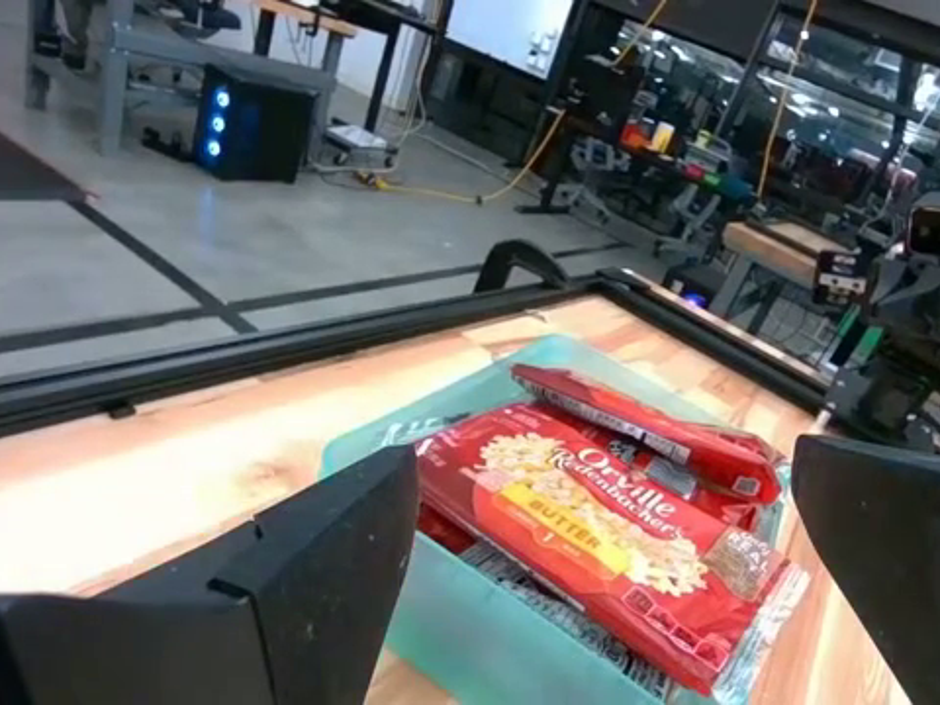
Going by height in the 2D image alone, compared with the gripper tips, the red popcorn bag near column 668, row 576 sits lower.
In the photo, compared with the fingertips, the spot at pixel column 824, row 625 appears lower.
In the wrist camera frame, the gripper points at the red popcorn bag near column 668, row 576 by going down.
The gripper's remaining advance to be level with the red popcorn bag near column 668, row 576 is 0.11 metres.
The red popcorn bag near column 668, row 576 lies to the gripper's right.
